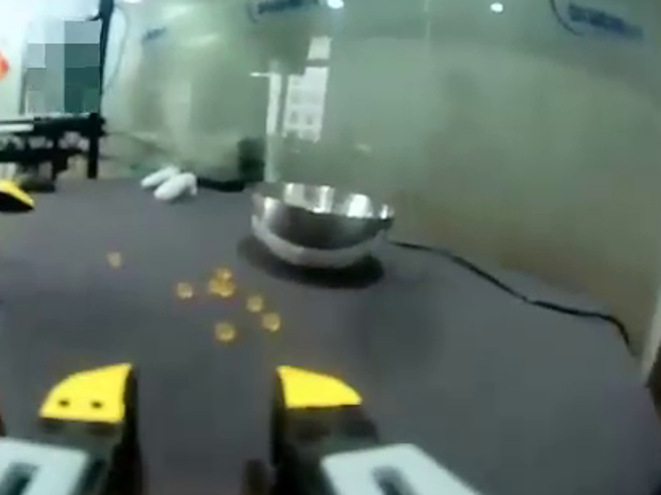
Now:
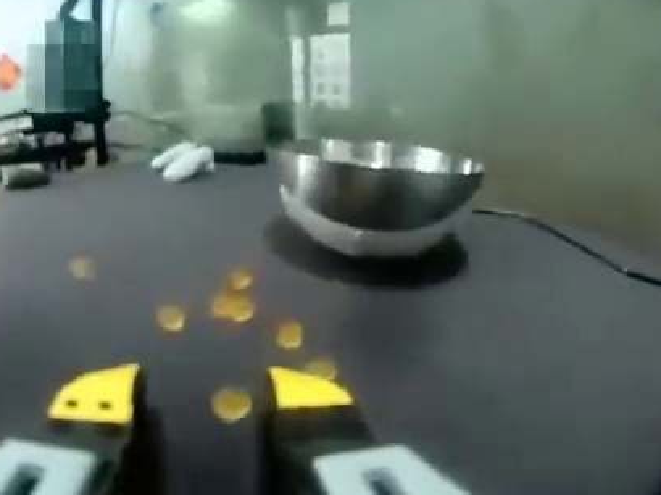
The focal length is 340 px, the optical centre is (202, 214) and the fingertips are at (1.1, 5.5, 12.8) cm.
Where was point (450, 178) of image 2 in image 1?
[368, 220]
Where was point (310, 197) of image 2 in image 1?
[271, 225]
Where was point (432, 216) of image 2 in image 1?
[350, 242]
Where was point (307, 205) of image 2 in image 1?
[269, 230]
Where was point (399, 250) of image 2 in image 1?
[325, 263]
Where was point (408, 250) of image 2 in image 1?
[333, 264]
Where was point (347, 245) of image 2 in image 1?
[293, 258]
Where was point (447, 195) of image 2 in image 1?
[362, 231]
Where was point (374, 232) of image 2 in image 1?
[311, 250]
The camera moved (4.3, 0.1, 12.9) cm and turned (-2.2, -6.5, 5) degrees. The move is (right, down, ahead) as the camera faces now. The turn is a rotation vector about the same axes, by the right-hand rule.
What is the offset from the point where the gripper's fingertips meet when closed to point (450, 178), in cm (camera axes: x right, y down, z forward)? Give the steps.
Same point in image 1: (368, 220)
Lens distortion: too large to triangulate
Depth ≈ 17.5 cm
Right of the camera ≈ 16.0 cm
Down from the camera ≈ -2.4 cm
Offset = (right, down, depth) − fingertips = (16.0, -2.4, 17.5) − (1.1, 5.5, 12.8) = (14.9, -7.9, 4.7) cm
Would closing now pinch that exact spot? no
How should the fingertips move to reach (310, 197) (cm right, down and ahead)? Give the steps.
Same point in image 1: (271, 225)
Lens distortion: small
With the camera's turn undone = (271, 225) rotated by (2.2, 6.5, -5) degrees = (312, 204)
Shift in y = 204 − 197 = 7 px, too small to triangulate
Depth ≈ 23.2 cm
Right of the camera ≈ 7.6 cm
Down from the camera ≈ -1.2 cm
Offset = (right, down, depth) − fingertips = (7.6, -1.2, 23.2) − (1.1, 5.5, 12.8) = (6.5, -6.7, 10.4) cm
Would closing now pinch that exact spot? no
